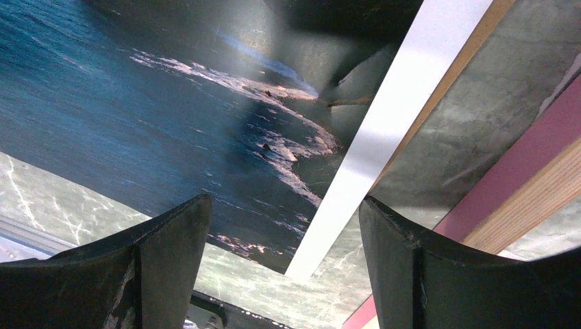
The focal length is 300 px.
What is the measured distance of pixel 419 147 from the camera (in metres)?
0.121

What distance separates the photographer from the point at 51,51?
14.4 centimetres

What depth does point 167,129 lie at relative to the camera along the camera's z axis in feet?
0.518

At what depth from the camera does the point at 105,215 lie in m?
0.268

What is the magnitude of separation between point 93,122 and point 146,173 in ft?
0.140

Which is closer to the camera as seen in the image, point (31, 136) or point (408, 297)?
point (408, 297)

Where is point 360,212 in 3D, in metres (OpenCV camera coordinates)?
(0.032, 0.024, 0.145)

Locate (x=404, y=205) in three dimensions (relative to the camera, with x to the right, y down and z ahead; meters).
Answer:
(0.053, 0.021, 0.145)

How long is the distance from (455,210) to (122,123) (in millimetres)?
178

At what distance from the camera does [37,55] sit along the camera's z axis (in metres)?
0.149

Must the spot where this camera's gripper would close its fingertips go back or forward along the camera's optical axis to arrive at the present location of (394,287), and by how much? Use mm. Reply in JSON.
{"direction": "back", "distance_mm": 53}

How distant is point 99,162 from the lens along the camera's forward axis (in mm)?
203

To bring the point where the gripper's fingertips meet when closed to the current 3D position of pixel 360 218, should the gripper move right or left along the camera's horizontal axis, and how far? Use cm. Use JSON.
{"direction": "right", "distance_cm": 3.7}

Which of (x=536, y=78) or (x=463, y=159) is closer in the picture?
(x=536, y=78)

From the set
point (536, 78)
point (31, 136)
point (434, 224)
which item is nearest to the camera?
point (536, 78)

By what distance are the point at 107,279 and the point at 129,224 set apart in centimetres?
22.5

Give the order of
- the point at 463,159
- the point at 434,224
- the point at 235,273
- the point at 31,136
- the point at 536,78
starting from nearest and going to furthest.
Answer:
1. the point at 536,78
2. the point at 463,159
3. the point at 434,224
4. the point at 31,136
5. the point at 235,273

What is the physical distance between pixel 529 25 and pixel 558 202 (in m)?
0.056

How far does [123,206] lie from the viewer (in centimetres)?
24.1

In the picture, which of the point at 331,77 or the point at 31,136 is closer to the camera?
the point at 331,77

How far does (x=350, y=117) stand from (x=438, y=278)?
7.0 centimetres

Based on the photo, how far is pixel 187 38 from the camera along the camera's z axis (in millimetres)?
117

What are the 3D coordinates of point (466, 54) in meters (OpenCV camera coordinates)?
(0.053, -0.034, 0.092)

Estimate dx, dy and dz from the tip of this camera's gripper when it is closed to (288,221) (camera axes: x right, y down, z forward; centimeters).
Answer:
(0.1, 1.7, 3.3)

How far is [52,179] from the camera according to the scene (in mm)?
251

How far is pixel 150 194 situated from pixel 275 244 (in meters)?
0.096

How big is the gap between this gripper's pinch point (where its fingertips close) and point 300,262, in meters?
0.082
